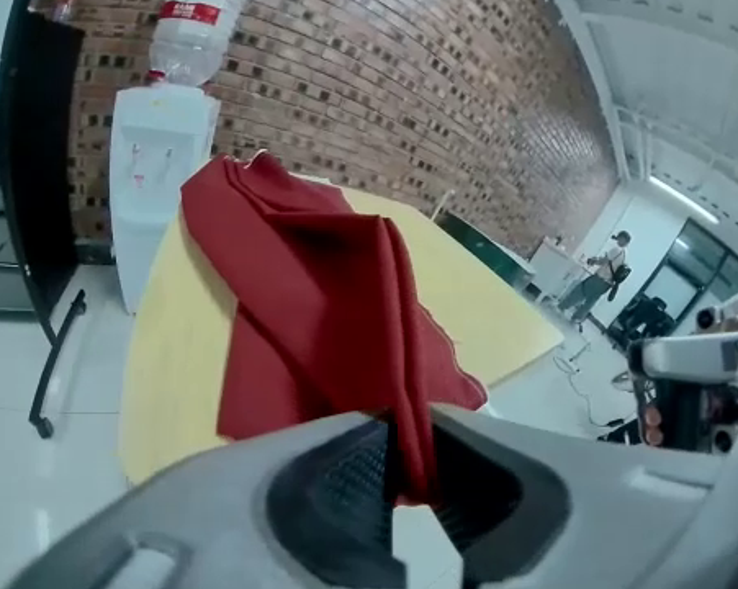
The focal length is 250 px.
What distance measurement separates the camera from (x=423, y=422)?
9.4 centimetres

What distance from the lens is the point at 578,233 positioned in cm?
321.8

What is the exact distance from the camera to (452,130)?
4.277ft

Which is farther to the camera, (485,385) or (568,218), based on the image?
(568,218)

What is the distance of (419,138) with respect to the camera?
1278mm

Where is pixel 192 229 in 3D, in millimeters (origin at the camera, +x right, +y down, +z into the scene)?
(-190, -66, 238)

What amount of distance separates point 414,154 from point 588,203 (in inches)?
132.84

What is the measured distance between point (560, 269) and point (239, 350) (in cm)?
359.6

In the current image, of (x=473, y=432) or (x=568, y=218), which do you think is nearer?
(x=473, y=432)

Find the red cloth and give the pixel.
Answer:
(315, 301)

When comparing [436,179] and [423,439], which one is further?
[436,179]

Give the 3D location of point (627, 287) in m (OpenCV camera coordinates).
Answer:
(4.252, -0.087, 2.783)

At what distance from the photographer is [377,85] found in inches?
39.44

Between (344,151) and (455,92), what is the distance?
76.0 centimetres

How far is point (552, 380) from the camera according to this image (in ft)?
5.187

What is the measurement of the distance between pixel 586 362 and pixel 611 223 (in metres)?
2.984

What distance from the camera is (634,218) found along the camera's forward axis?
8.715 ft

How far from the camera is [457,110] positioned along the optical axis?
1219 mm
